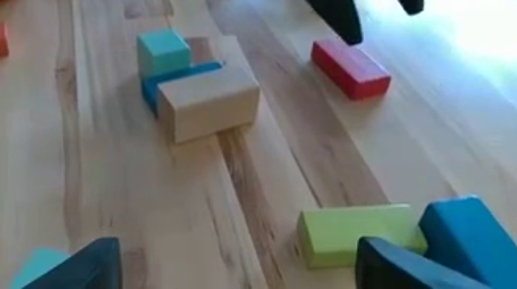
Input: Work out how far the small teal cube-shaped block near x=163, y=49 is from the tan block near x=209, y=103.
Output: 0.063 meters
Input: In the real world, how long is the tan block near x=209, y=103?
Output: 0.065 meters
Input: Can the hand, opened 0.02 meters, get around the tan block near x=209, y=103? True or false?
Output: False
Input: What's the grasp width for the small teal cube-shaped block near x=163, y=49?
Output: 0.038 meters
